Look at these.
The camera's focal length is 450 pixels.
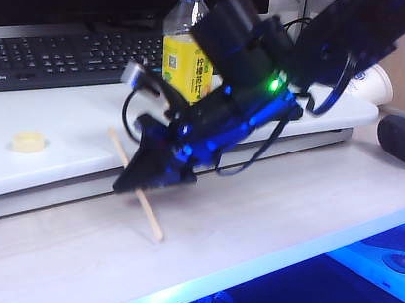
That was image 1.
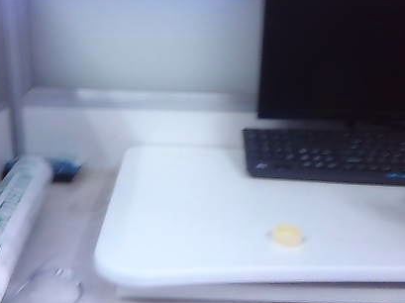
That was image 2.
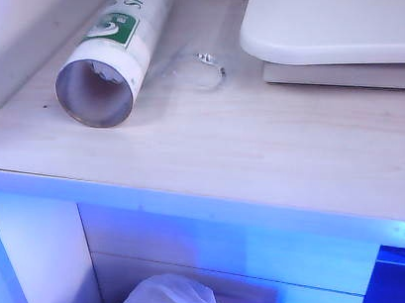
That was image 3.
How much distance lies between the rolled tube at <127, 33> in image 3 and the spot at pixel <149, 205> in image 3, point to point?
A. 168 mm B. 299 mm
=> A
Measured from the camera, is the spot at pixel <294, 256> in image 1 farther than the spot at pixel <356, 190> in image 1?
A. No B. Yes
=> A
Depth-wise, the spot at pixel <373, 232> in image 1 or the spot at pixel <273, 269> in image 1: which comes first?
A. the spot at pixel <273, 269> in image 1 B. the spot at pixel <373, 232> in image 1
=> A
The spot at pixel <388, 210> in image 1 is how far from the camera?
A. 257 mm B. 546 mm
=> B
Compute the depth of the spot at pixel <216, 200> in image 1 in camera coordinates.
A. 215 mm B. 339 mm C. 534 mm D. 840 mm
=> C
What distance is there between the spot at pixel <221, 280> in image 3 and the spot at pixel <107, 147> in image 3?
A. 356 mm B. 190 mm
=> A
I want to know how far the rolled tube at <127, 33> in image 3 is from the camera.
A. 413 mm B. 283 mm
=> A
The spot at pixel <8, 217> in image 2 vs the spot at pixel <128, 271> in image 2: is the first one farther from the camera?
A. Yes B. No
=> A
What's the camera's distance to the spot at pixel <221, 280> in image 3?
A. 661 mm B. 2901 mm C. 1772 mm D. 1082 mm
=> A
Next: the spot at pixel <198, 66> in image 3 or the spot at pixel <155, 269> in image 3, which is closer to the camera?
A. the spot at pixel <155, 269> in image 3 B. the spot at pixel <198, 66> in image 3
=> B
